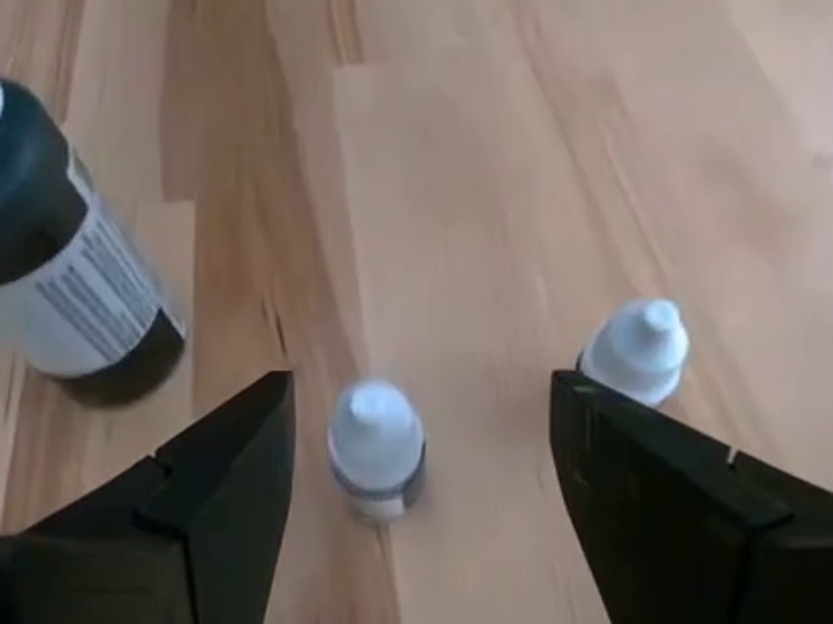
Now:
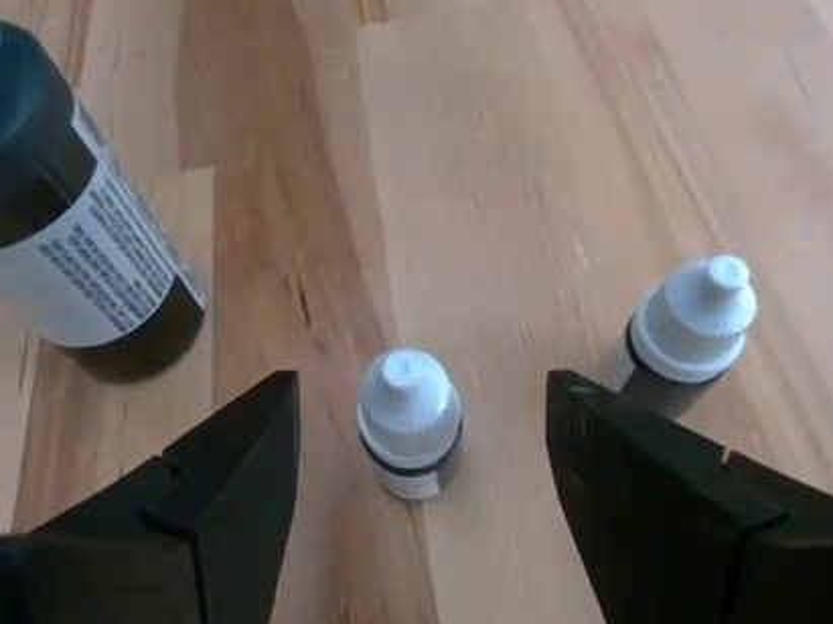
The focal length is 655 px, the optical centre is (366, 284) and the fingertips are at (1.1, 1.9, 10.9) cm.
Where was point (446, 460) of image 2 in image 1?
[411, 483]
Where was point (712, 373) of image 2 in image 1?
[650, 404]
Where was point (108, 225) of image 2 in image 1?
[98, 264]
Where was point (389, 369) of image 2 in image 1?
[359, 395]
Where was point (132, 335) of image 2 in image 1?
[117, 364]
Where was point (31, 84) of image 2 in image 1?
[31, 139]
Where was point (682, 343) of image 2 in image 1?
[624, 377]
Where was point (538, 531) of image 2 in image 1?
[498, 550]
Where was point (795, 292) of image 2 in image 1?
[732, 324]
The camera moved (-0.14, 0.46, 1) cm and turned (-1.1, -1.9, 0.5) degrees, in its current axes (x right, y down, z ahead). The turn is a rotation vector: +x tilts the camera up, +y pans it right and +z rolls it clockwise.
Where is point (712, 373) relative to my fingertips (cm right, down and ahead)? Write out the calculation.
In image 1: (650, 404)
Lens distortion: small
With the camera's turn undone = (650, 404) rotated by (1.1, 1.9, -0.5) degrees = (676, 390)
Parallax in x = 676 − 712 = -36 px
Pixels from centre = 676 − 366 = 310 px
Depth = (focal length × move right − pixels from centre × move ahead) / parallax = (655 × (-0.14) − 310 × 1) / (-36) = (-91.7 − 310) / (-36) = -401.7 / (-36) = 11.2 cm
Right of the camera = (x − centre x) × depth / focal length = (712 − 366) × 11.2 / 655 = 5.9 cm
Down from the camera = (y − centre y) × depth / focal length = (373 − 284) × 11.2 / 655 = 1.5 cm
Offset = (right, down, depth) − fingertips = (5.9, 1.5, 11.2) − (1.1, 1.9, 10.9) = (4.8, -0.4, 0.3) cm
Between the fingers? maybe
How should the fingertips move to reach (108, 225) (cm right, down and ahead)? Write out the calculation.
In image 1: (98, 264)
Lens distortion: small
With the camera's turn undone = (98, 264) rotated by (1.1, 1.9, -0.5) degrees = (123, 254)
Parallax in y = 254 − 225 = 29 px
Pixels from centre = 254 − 284 = -30 px
Depth = (focal length × move down − pixels from centre × move ahead) / parallax = (655 × 0.46 − (-30) × 1) / 29 = (301.3 − (-30)) / 29 = 331.3 / 29 = 11.4 cm
Right of the camera = (x − centre x) × depth / focal length = (108 − 366) × 11.4 / 655 = -4.5 cm
Down from the camera = (y − centre y) × depth / focal length = (225 − 284) × 11.4 / 655 = -1.0 cm
Offset = (right, down, depth) − fingertips = (-4.5, -1.0, 11.4) − (1.1, 1.9, 10.9) = (-5.6, -2.9, 0.5) cm
Between the fingers? no
